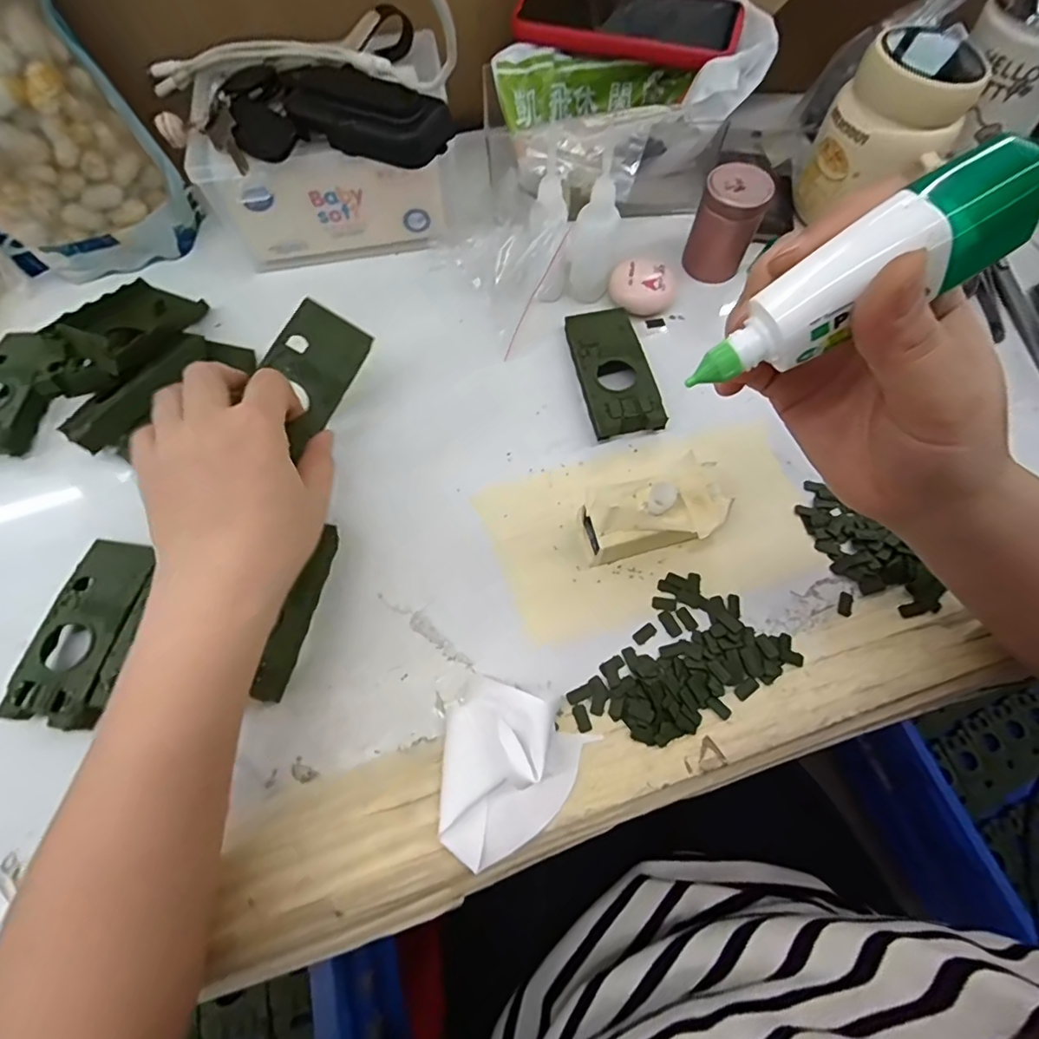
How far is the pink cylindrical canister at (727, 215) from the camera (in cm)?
38.1
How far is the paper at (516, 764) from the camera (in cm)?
26.1
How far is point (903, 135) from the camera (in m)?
0.332
